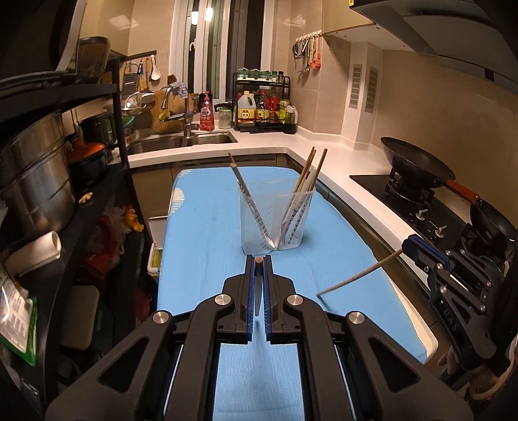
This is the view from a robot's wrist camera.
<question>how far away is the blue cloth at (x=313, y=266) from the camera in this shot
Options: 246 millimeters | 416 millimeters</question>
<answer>416 millimeters</answer>
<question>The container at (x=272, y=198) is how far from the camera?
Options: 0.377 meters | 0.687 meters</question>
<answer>0.377 meters</answer>
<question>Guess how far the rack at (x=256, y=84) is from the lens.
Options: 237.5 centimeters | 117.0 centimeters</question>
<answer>117.0 centimeters</answer>
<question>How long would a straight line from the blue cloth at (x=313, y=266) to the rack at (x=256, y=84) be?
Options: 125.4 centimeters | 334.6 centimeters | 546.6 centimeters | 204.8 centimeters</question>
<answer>125.4 centimeters</answer>
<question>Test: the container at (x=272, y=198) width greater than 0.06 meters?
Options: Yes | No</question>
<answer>Yes</answer>
